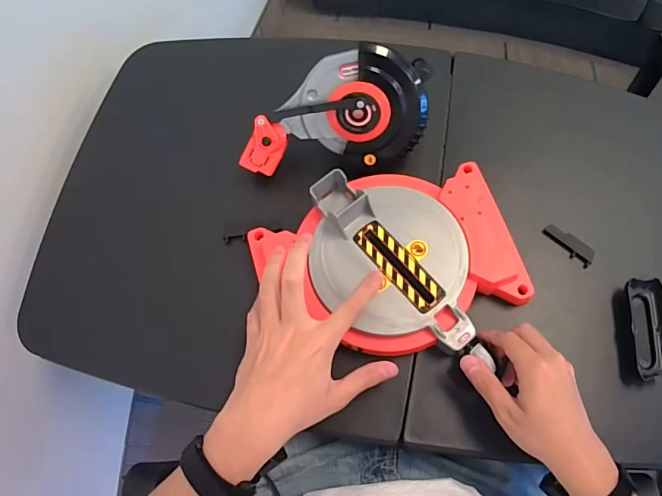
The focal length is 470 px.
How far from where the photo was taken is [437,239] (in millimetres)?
428

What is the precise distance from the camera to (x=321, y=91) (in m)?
0.455

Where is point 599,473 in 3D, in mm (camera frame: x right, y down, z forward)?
(215, 178, 297)

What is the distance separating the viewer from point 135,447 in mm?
889

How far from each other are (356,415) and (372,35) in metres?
1.325

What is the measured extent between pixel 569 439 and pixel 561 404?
30 mm

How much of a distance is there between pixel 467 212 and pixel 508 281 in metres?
0.077

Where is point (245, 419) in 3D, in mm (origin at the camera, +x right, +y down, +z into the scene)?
(-65, 127, 328)

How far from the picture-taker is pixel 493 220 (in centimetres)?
43.5

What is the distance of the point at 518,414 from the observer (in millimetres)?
336

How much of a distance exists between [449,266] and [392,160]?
0.443 ft

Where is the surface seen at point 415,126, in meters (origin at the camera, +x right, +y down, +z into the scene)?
(0.085, -0.126, 0.465)

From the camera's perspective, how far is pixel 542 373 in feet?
1.095

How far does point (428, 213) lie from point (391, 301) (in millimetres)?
92

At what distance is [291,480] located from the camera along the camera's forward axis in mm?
444

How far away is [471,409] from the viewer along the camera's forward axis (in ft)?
1.333

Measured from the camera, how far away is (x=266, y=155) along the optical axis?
0.489 metres

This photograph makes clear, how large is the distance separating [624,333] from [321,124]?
38.3 centimetres
